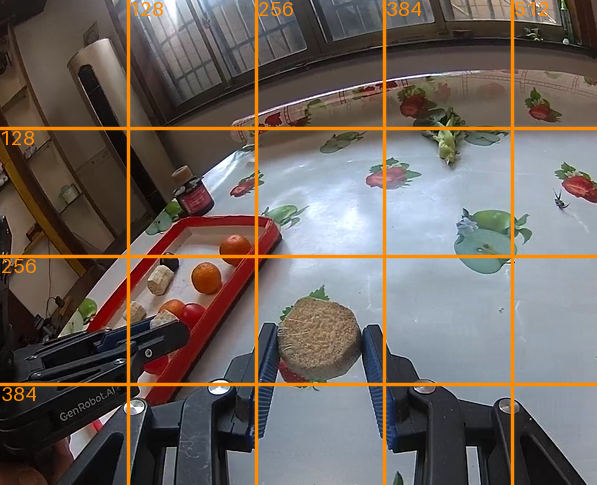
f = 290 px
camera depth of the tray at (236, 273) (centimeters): 28
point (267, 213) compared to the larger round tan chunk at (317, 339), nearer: larger round tan chunk at (317, 339)
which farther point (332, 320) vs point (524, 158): point (524, 158)
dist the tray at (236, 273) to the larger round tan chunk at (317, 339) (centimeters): 18
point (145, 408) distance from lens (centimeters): 6
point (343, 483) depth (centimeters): 13
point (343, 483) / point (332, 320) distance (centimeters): 11
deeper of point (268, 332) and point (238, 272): point (238, 272)
